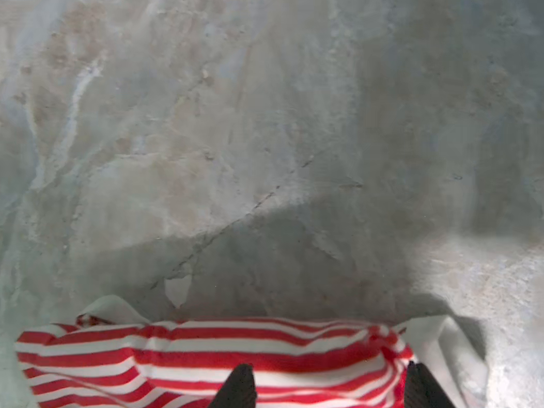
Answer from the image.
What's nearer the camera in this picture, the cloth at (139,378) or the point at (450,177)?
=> The point at (450,177), I think.
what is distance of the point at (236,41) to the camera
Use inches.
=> About 5.6in from the camera.
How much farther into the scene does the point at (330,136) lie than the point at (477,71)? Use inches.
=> 1.1in more distance.
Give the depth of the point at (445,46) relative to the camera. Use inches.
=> Roughly 4.2in.
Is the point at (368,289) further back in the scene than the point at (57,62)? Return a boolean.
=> False
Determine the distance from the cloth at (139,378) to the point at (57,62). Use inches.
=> Best guess: 5.9in.
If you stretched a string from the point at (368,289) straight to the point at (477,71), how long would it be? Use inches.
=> Estimated: 3.3in.
